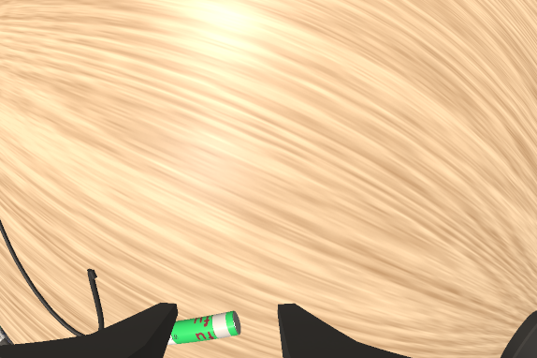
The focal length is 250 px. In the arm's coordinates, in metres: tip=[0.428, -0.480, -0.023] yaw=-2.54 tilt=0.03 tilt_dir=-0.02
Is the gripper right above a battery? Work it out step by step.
Battery: at (205, 328)
Spot straight below the gripper: (239, 254)
Gap right in the image ≈ -0.019 m
Gap up in the image ≈ -0.039 m
Image right, in the arm's axes = (cos(yaw), sin(yaw)) = (cos(-2.54), sin(-2.54)) = (-0.824, -0.566)
Image up, in the arm's axes = (-sin(yaw), cos(yaw)) = (0.566, -0.824)
Move = gap right × image right + gap up × image up = -0.019 × (-0.824, -0.566) + (-0.039) × (0.566, -0.824) = (-0.006, 0.043) m
Goal = tip + move = (0.428, -0.480) + (-0.006, 0.043) = (0.422, -0.437) m
Distance to move = √((-0.006)² + 0.043²) = 0.043 m
Lined up (within 0.02 m)? 0.043 ≥ 0.02, so no
